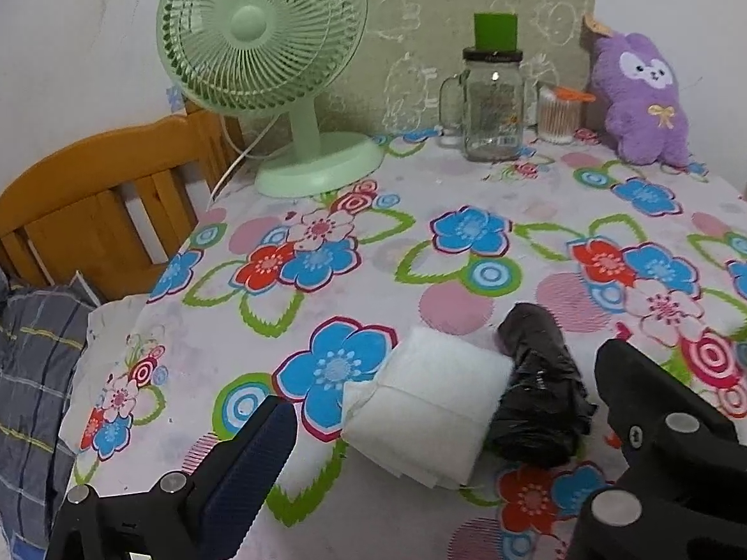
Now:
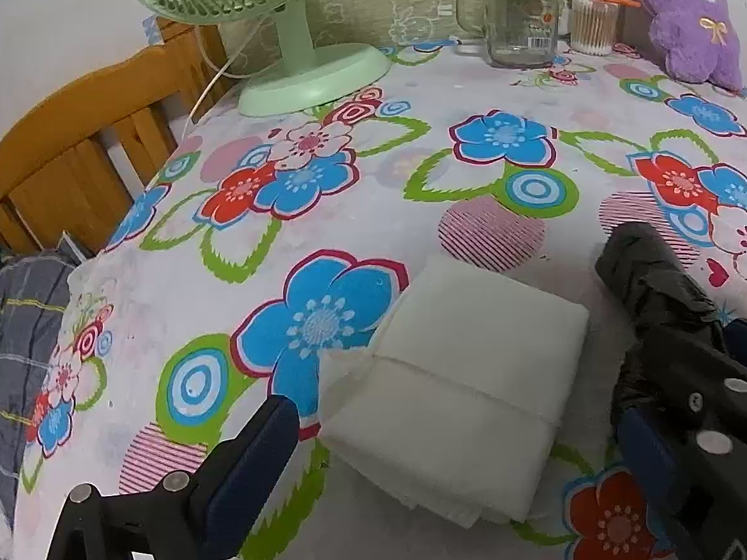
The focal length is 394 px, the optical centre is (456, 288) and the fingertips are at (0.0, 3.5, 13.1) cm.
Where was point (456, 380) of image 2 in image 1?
[426, 400]
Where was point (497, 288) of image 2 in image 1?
[455, 348]
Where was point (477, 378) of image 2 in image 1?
[440, 400]
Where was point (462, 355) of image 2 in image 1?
[430, 387]
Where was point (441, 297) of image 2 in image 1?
[419, 353]
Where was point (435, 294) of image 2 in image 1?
[415, 351]
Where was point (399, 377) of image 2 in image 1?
[392, 397]
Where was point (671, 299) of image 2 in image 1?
[542, 359]
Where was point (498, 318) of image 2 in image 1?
[453, 365]
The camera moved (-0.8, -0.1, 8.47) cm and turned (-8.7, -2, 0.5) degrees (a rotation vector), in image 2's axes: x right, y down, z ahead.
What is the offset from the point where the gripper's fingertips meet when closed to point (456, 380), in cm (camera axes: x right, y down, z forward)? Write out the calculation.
Same point in image 1: (426, 400)
Lens distortion: small
Corrected for the turn = (426, 400) rotated by (8.7, 2, -0.5) degrees = (441, 338)
Parallax in y = 338 − 380 = -42 px
Pixels from centre = 338 − 288 = 50 px
Depth = (focal length × move down − pixels from centre × move ahead) / parallax = (394 × (-0.1) − 50 × 8.47) / (-42) = (-39.4 − 423.5) / (-42) = -462.9 / (-42) = 11.0 cm
Right of the camera = (x − centre x) × depth / focal length = (456 − 456) × 11.0 / 394 = 0.0 cm
Down from the camera = (y − centre y) × depth / focal length = (380 − 288) × 11.0 / 394 = 2.6 cm
Offset = (right, down, depth) − fingertips = (0.0, 2.6, 11.0) − (0.0, 3.5, 13.1) = (0.0, -0.9, -2.1) cm
Between the fingers? maybe
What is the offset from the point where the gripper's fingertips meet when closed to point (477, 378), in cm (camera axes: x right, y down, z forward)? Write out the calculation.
Same point in image 1: (440, 400)
Lens distortion: small
Corrected for the turn = (440, 400) rotated by (8.7, 2, -0.5) degrees = (455, 338)
Parallax in y = 338 − 378 = -40 px
Pixels from centre = 338 − 288 = 50 px
Depth = (focal length × move down − pixels from centre × move ahead) / parallax = (394 × (-0.1) − 50 × 8.47) / (-40) = (-39.4 − 423.5) / (-40) = -462.9 / (-40) = 11.6 cm
Right of the camera = (x − centre x) × depth / focal length = (477 − 456) × 11.6 / 394 = 0.6 cm
Down from the camera = (y − centre y) × depth / focal length = (378 − 288) × 11.6 / 394 = 2.6 cm
Offset = (right, down, depth) − fingertips = (0.6, 2.6, 11.6) − (0.0, 3.5, 13.1) = (0.6, -0.9, -1.5) cm
Between the fingers? maybe
